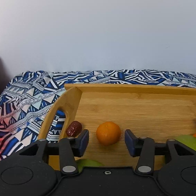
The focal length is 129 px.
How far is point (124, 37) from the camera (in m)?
0.39
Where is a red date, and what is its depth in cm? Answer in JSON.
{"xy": [73, 128], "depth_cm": 18.9}
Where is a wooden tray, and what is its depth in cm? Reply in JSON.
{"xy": [142, 102], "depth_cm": 26.0}
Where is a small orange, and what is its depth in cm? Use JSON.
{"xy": [108, 133], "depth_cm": 17.2}
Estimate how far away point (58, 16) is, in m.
0.33
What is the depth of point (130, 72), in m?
0.43
